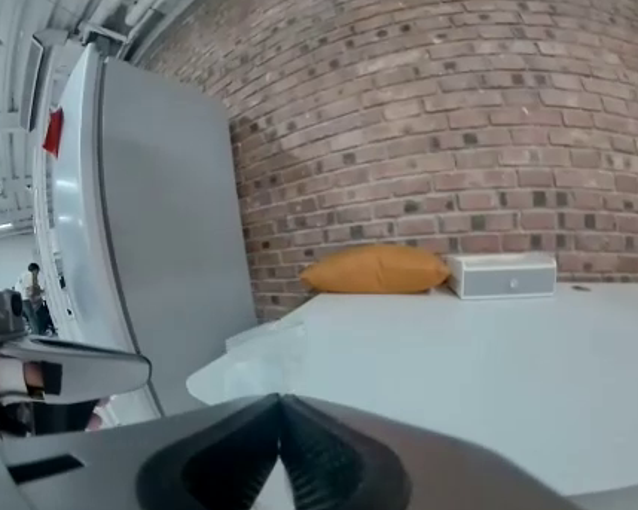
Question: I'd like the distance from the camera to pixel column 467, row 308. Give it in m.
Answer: Depth: 0.434 m.

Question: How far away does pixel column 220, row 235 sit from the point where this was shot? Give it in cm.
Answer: Somewhere near 73.1 cm.

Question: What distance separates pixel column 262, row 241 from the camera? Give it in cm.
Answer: Depth: 88.6 cm.

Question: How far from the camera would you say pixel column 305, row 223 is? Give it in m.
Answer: It's about 0.805 m away.

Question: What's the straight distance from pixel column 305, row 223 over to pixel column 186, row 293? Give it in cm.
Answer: I get 46.4 cm.

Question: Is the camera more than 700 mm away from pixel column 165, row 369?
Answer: No

